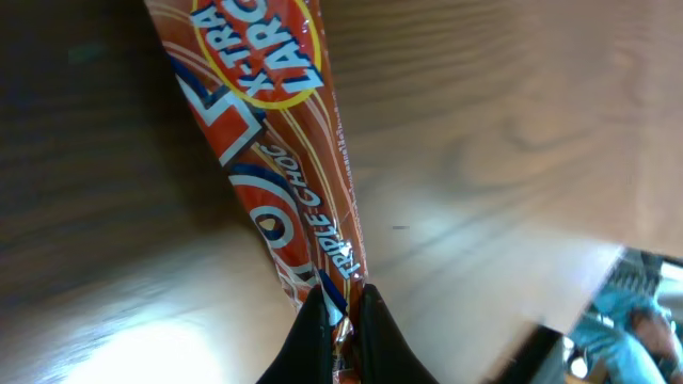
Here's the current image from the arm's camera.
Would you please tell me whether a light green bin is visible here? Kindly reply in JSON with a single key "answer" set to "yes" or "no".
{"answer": "no"}

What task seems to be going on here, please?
The gripper seems to be picking up or placing a snack wrapper on a wooden surface.

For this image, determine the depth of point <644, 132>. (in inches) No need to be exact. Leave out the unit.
19

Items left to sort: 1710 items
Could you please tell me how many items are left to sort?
There are 1710 items left to sort.

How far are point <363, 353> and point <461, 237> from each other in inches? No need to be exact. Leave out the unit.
6

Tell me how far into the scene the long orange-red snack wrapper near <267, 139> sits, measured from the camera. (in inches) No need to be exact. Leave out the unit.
3

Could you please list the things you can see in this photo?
There is a long orange-red wrapper, dark gripper fingers, a wooden surface, and some blurry dark and light blue items in the lower right corner.

